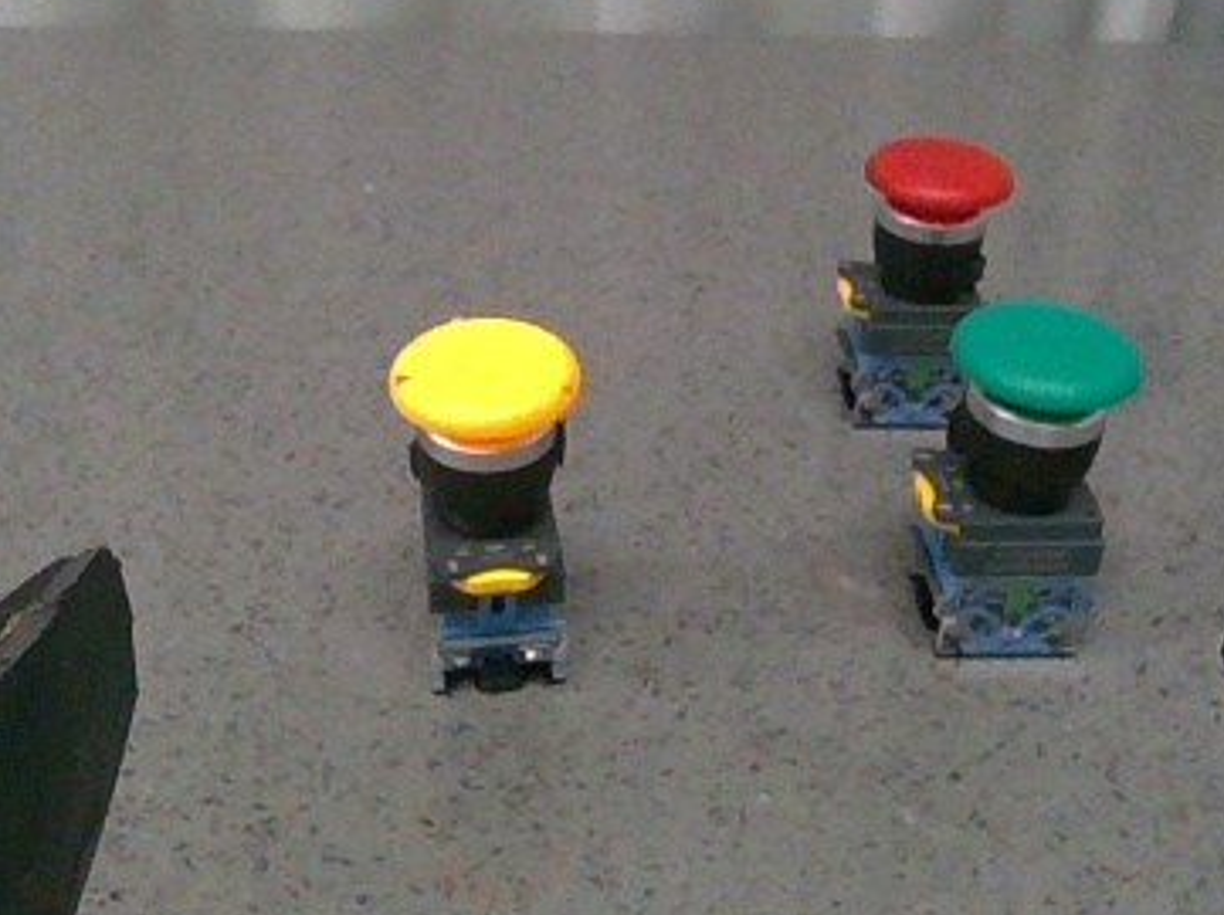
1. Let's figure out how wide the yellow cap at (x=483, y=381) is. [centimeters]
3.9 cm
